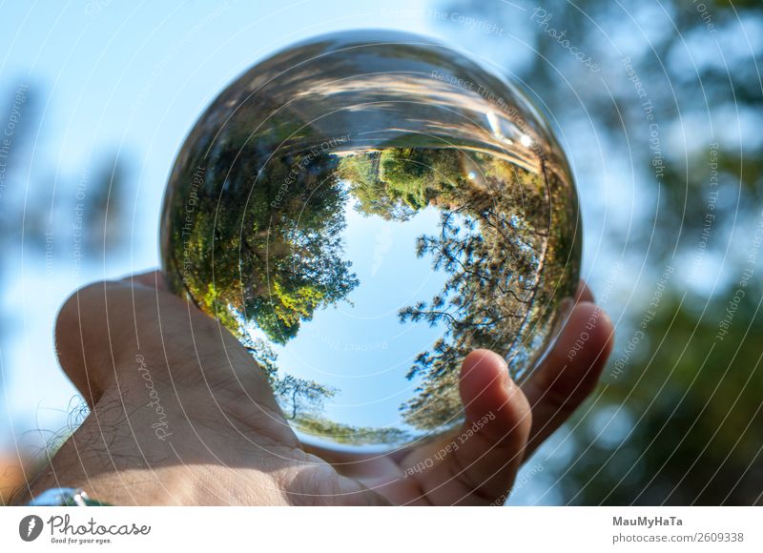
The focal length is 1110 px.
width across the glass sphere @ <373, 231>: 8.9 cm
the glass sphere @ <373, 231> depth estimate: 22.7 cm
